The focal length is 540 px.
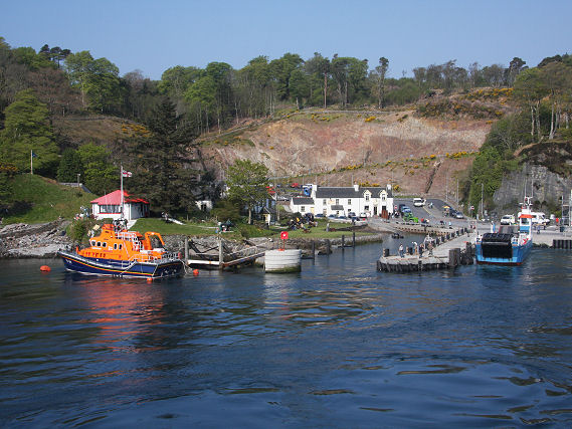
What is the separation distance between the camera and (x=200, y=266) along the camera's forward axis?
4614 cm

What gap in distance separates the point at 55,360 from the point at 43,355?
1036 mm

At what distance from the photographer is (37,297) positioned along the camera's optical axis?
3400cm

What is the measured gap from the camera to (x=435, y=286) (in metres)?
36.9

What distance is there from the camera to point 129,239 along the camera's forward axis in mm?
43435

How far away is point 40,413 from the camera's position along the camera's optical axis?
53.6 feet

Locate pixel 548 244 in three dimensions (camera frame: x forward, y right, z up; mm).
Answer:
(61831, 30340, -3490)

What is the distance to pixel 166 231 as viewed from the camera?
5612 centimetres

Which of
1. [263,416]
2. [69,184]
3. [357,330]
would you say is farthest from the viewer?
[69,184]

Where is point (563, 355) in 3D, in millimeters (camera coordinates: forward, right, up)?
(21252, 11034, -5598)

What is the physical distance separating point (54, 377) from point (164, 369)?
3786 mm

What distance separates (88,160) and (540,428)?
250 feet

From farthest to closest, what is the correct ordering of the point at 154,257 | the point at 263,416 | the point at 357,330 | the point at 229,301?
the point at 154,257
the point at 229,301
the point at 357,330
the point at 263,416

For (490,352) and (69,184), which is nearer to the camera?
(490,352)

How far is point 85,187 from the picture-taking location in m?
74.4

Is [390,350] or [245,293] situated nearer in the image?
[390,350]

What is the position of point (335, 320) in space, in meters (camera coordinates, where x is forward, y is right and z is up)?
(26.97, 2.47, -5.33)

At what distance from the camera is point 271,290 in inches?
1421

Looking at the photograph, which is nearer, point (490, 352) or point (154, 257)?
point (490, 352)

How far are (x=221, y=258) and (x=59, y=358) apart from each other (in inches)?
961

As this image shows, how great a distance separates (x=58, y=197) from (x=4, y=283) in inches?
1219

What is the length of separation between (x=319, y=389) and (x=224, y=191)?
187 feet

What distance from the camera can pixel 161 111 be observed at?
65.5 meters
